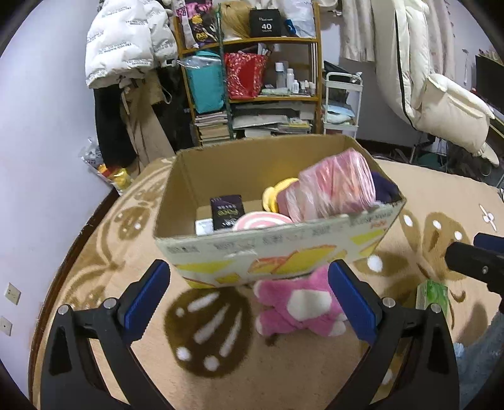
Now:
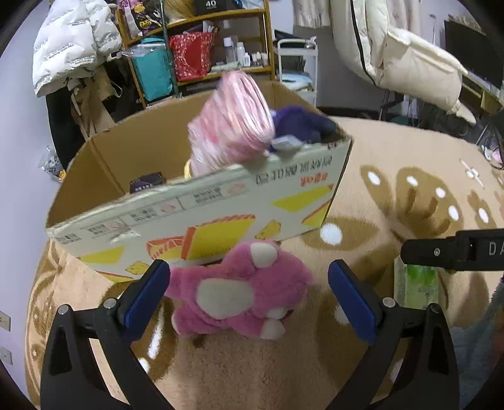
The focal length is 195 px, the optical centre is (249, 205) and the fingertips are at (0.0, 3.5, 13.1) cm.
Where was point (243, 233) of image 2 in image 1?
[321, 257]
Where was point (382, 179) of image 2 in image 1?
[414, 222]
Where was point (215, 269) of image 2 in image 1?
[305, 283]
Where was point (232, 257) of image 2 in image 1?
[320, 274]
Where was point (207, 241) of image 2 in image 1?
[296, 261]
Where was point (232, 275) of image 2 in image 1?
[319, 287]
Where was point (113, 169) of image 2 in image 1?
[194, 184]
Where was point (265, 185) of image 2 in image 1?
[353, 227]
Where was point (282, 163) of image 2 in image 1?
[367, 215]
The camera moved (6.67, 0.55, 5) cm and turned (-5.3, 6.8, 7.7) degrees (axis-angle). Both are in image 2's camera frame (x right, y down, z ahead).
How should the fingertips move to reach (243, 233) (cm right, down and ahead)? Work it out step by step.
Same point in image 1: (321, 257)
Lens distortion: too large to triangulate
Depth ≈ 15.9 cm
Right of the camera = (x − centre x) × depth ÷ focal length = (243 − 249) × 15.9 ÷ 195 = -0.5 cm
Down from the camera = (y − centre y) × depth ÷ focal length = (233 − 205) × 15.9 ÷ 195 = 2.3 cm
Offset = (right, down, depth) − fingertips = (-0.5, 2.3, 15.9) − (0.0, 3.5, 13.1) = (-0.5, -1.2, 2.8) cm
Between the fingers? no
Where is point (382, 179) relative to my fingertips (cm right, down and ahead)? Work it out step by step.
Same point in image 1: (414, 222)
Lens distortion: too large to triangulate
Depth ≈ 23.9 cm
Right of the camera ≈ 19.8 cm
Down from the camera ≈ -3.9 cm
Offset = (right, down, depth) − fingertips = (19.8, -3.9, 23.9) − (0.0, 3.5, 13.1) = (19.8, -7.4, 10.8) cm
Between the fingers? no
